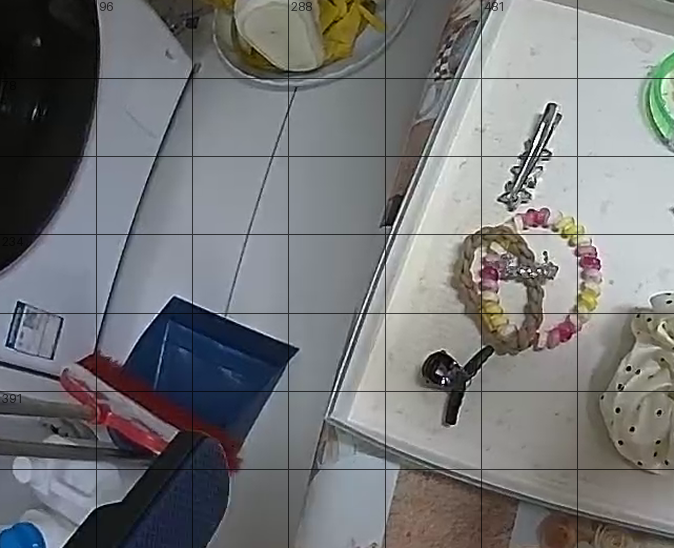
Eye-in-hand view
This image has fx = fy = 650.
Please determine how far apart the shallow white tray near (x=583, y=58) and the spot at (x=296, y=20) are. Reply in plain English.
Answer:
It comes to 647 millimetres.
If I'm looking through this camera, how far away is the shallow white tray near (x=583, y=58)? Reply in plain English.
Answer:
The shallow white tray near (x=583, y=58) sits about 360 millimetres away.
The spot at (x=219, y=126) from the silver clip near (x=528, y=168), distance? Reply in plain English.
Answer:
Roughly 868 millimetres in a straight line.
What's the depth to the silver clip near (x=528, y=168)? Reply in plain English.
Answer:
The depth is 345 millimetres.
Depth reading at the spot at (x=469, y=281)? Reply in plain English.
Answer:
Estimated at 334 millimetres.
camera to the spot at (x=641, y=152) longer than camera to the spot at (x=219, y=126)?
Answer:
no
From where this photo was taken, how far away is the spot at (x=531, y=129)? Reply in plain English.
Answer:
356 millimetres, roughly.
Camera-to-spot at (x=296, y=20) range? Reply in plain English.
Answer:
It's roughly 920 millimetres from the lens.
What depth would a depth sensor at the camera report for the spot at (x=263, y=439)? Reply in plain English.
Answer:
That's 976 millimetres.
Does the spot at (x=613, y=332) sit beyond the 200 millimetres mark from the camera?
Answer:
yes
